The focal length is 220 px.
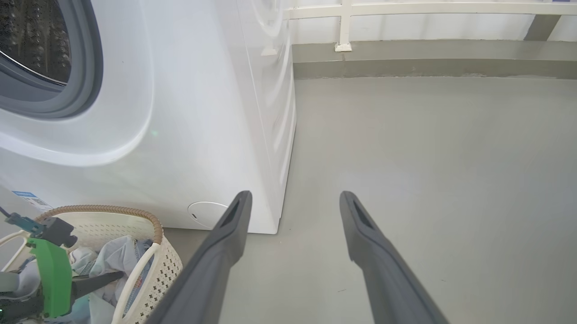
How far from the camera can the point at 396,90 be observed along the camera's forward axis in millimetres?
811

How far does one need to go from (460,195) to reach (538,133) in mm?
361

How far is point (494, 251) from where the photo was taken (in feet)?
1.239

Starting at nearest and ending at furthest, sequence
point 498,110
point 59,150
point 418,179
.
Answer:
point 59,150 → point 418,179 → point 498,110

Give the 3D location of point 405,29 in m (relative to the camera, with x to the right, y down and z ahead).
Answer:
(0.512, -0.573, 0.954)

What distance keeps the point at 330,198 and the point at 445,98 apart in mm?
584

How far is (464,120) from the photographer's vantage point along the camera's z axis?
2.129 feet

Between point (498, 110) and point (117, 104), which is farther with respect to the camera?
point (498, 110)

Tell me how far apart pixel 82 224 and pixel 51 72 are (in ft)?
0.883

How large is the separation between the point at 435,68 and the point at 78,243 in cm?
118.5

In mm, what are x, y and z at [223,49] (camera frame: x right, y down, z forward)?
(-52, -92, 183)

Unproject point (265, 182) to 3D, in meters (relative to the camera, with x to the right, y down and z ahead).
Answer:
(-0.031, 0.030, 0.315)

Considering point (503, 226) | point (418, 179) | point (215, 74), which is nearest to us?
point (215, 74)

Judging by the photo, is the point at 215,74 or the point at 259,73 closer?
the point at 215,74

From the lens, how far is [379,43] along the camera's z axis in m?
0.975

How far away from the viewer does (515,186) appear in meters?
0.465

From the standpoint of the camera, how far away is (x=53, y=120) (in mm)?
293

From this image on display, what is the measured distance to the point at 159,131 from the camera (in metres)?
0.258

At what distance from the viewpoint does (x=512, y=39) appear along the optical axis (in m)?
0.899

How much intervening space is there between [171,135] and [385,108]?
67.0 cm

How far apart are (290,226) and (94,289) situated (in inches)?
12.34

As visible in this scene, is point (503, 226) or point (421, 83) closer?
point (503, 226)

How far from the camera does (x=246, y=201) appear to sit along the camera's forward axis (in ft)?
0.303
